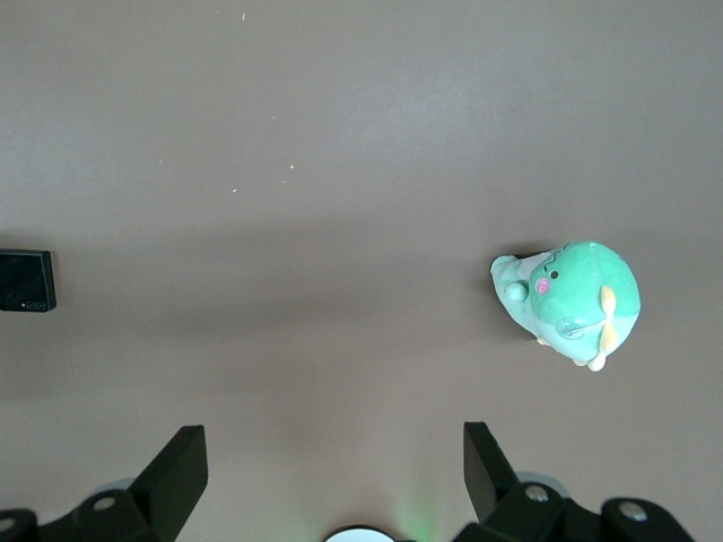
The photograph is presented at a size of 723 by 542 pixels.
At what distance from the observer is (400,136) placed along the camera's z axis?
54.3 centimetres

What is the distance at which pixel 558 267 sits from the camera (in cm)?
43.2

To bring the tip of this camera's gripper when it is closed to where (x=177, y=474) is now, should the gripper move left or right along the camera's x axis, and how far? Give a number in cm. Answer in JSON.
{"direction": "left", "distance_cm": 4.3}

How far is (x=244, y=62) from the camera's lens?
523mm

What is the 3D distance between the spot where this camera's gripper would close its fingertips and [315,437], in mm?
524

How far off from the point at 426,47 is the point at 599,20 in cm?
20.5

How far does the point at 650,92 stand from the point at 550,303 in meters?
0.315

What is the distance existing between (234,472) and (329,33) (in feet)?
2.065

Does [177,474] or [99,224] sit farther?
[99,224]

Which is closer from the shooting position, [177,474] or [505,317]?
[177,474]

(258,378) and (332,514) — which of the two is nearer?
(258,378)

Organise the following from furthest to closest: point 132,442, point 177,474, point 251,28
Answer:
point 132,442 > point 251,28 > point 177,474

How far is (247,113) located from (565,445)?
2.127ft

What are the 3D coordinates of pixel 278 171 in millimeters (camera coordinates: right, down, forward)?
(-109, -129, 555)

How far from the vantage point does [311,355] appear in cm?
61.7

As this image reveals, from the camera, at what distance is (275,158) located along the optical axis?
1.806 feet

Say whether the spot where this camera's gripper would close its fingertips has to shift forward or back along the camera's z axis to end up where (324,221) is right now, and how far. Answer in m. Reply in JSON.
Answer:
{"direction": "forward", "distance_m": 0.407}

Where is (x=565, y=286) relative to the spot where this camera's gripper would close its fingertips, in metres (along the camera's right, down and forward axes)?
(0.206, -0.047, 0.259)

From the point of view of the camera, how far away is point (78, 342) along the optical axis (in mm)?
613

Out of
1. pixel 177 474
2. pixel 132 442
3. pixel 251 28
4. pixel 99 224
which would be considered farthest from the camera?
pixel 132 442

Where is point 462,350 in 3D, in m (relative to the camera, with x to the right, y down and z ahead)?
(0.138, 0.109, 0.614)

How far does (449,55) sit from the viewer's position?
1.706 ft

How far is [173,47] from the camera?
0.519 meters

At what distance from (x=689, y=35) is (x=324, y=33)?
431 millimetres

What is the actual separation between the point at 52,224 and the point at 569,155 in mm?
677

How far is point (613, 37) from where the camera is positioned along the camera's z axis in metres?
0.514

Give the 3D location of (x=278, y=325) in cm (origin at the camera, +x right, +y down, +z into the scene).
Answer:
(-11.9, 7.3, 60.6)
